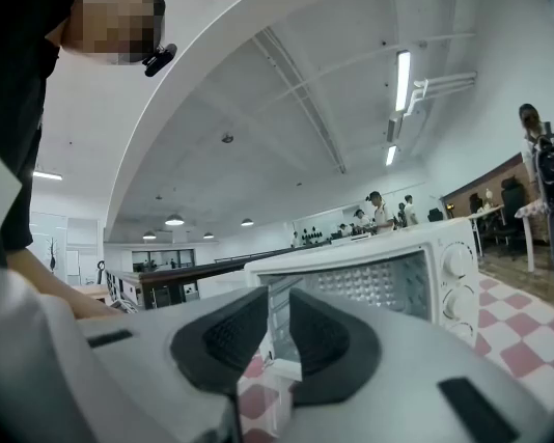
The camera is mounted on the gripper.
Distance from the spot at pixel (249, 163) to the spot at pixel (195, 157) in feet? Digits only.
4.9
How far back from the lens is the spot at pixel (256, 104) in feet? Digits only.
8.0
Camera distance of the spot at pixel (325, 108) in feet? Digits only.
8.3
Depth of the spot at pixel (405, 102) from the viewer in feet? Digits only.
5.6
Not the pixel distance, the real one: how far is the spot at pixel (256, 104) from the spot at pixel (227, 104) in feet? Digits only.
1.7
